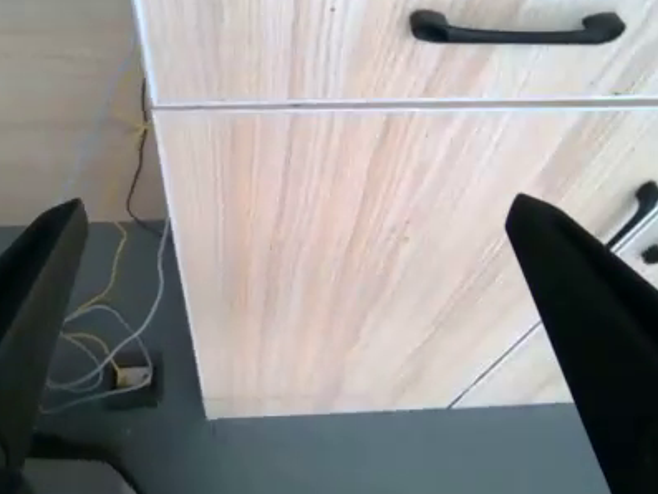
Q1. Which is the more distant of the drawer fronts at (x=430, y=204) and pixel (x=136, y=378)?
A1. pixel (x=136, y=378)

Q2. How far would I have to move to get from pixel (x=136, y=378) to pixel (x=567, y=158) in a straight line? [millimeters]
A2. 953

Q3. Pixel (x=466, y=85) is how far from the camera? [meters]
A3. 0.372

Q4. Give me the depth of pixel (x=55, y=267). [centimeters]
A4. 10.1

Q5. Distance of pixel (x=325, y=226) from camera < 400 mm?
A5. no

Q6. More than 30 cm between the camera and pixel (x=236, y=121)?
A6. yes

